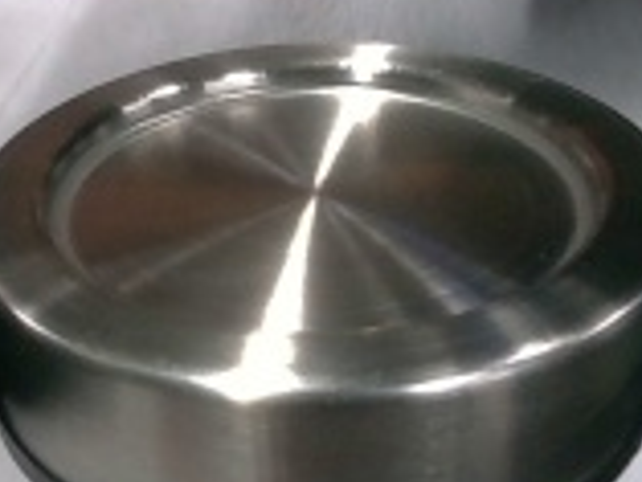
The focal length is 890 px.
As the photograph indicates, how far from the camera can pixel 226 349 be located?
7.3 cm

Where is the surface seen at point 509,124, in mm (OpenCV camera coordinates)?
(23, -14, 111)

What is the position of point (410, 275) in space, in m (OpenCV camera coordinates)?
(0.009, 0.004, 0.091)

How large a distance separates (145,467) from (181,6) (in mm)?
219

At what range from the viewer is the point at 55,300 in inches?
3.15

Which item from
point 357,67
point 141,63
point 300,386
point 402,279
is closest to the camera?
point 300,386

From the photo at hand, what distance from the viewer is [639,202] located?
93 mm

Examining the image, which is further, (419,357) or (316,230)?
(316,230)

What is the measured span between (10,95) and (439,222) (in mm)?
181

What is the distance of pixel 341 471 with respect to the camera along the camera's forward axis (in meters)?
0.073

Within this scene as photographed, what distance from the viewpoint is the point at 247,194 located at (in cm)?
10.3

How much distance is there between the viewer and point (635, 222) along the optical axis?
0.294ft

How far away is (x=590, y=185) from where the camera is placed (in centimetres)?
9.8

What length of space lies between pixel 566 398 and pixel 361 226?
0.031 metres

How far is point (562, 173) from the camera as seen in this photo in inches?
4.02

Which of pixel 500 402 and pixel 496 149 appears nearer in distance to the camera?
pixel 500 402

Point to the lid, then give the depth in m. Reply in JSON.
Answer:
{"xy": [325, 279], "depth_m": 0.091}
